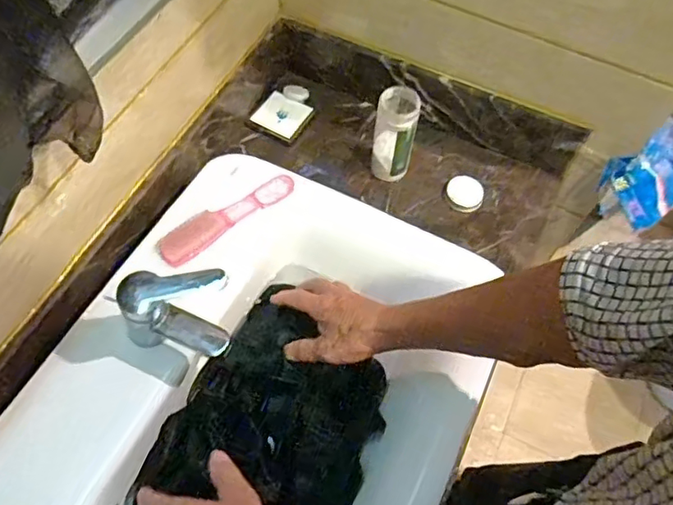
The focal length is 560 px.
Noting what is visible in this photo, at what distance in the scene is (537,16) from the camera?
744 mm

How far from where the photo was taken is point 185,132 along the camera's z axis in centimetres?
80.4

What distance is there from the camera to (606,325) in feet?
1.31

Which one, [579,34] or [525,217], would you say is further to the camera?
[525,217]

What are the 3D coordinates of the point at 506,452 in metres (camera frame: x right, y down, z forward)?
(0.418, 0.490, 1.379)

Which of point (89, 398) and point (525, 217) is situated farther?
point (525, 217)

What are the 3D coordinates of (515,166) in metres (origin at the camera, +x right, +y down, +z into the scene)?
(0.301, -0.146, 0.948)

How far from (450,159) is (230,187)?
38.4 cm

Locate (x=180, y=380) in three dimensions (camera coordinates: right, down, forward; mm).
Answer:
(-177, 145, 636)

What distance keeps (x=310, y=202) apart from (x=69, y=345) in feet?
1.11

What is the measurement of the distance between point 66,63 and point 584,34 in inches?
24.61

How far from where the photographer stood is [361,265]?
0.73 m

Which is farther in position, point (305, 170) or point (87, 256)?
point (305, 170)

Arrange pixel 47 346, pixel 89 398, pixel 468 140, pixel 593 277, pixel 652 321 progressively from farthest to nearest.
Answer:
pixel 468 140 > pixel 47 346 > pixel 89 398 > pixel 593 277 > pixel 652 321

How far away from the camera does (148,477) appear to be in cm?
61.9

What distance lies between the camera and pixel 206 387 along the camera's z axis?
0.66 m

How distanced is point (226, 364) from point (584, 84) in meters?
0.62

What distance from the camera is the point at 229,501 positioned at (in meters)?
0.52

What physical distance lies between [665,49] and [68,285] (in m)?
0.82

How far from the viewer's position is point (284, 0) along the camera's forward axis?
0.89 m

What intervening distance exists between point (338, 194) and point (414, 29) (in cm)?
28.9

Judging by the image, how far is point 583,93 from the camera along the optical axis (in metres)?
0.80

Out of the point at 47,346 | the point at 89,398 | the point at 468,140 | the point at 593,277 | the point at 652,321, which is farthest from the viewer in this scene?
the point at 468,140
